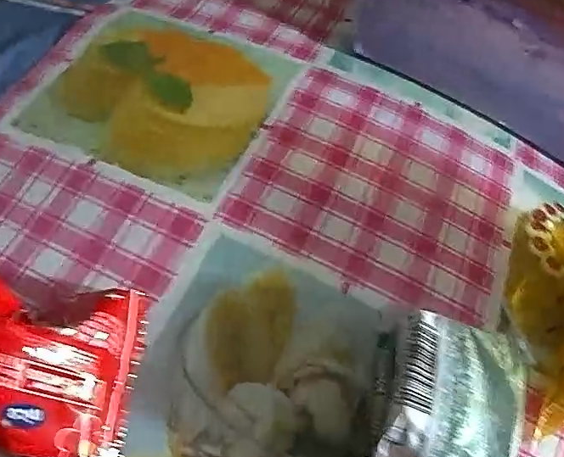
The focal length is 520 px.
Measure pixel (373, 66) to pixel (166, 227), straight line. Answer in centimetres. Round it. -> ~16 centimetres
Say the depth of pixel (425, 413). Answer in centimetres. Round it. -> ~16 centimetres
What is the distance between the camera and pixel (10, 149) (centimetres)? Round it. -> ~22 centimetres
